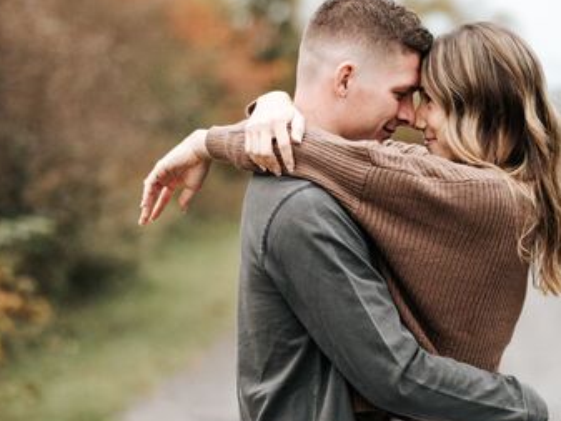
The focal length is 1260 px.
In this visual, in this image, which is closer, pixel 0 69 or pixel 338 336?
pixel 338 336

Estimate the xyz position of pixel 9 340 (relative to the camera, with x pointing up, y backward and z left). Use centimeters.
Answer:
(-115, -1136, 238)

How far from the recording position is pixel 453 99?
2.79 meters

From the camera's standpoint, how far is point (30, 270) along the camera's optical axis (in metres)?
13.2

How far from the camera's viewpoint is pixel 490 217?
8.59 ft

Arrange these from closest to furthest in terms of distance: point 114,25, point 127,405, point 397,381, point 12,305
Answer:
point 397,381 → point 12,305 → point 127,405 → point 114,25

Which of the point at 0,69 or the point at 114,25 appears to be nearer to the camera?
the point at 0,69

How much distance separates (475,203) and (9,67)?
9.33 meters

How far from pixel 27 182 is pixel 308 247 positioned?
979 cm

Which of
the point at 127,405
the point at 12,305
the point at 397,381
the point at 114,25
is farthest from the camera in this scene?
the point at 114,25

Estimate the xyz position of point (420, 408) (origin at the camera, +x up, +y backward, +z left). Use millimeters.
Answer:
(-402, -2525, -282)

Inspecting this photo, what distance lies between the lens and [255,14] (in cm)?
3664

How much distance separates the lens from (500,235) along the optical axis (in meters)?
2.65

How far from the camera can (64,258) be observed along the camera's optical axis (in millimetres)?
13438

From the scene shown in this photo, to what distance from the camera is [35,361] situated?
1176cm

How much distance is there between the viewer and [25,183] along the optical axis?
12.0m

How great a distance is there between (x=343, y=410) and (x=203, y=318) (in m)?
12.6

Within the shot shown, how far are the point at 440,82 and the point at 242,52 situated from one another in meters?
27.0

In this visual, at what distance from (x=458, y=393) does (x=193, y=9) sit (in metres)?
21.2

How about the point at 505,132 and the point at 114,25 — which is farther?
the point at 114,25

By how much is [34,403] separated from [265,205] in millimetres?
7301

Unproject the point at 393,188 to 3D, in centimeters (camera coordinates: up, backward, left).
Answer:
(4, -256, -23)

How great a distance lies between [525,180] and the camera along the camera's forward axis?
9.24 feet
